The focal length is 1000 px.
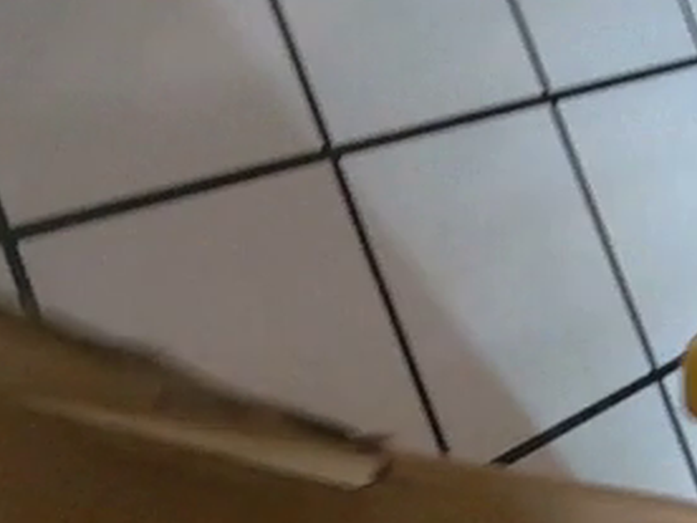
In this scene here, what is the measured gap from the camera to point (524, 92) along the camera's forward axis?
34.2 centimetres

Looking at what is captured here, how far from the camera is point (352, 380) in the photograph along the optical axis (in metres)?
0.269

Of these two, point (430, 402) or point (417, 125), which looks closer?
point (430, 402)

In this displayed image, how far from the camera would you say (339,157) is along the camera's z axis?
0.943ft

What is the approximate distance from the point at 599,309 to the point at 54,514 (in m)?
0.272

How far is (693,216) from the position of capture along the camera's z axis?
14.98 inches

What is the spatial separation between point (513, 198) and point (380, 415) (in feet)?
0.305

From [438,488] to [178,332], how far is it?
160mm

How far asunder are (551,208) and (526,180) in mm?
13

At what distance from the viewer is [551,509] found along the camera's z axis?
95 millimetres

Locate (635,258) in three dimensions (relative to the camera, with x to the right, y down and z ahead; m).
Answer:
(0.098, 0.000, 0.354)

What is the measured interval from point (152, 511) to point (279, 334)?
17.3 centimetres

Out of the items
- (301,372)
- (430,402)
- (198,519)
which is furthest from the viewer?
(430,402)

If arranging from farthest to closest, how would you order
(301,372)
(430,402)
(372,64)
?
(372,64)
(430,402)
(301,372)

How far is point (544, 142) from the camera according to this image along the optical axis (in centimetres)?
34.2

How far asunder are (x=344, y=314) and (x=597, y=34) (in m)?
0.166

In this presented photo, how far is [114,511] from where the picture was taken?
0.284 ft

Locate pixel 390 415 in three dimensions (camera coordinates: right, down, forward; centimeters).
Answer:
(1.1, 4.2, 27.4)

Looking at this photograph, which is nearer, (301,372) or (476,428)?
(301,372)

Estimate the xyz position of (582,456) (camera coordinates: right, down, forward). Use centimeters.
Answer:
(7.2, 6.0, 31.4)

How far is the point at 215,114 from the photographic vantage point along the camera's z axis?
26.5 centimetres

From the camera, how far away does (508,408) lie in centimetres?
30.1
